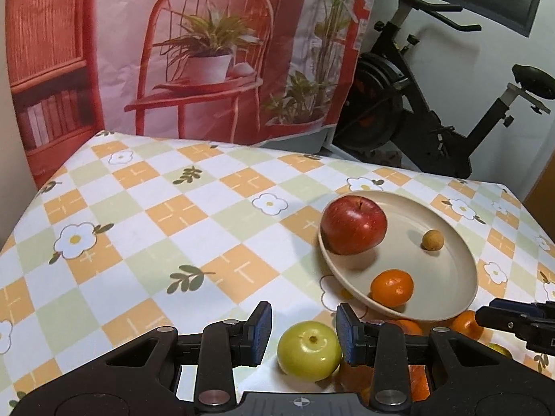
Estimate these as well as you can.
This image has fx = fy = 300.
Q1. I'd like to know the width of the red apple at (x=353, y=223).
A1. Around 0.068 meters

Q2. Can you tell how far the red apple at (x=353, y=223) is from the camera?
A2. Around 0.283 meters

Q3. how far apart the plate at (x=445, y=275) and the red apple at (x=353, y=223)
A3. Around 0.145 meters

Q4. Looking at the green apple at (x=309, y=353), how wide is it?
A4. Around 0.046 meters

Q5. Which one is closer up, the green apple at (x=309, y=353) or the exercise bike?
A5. The green apple

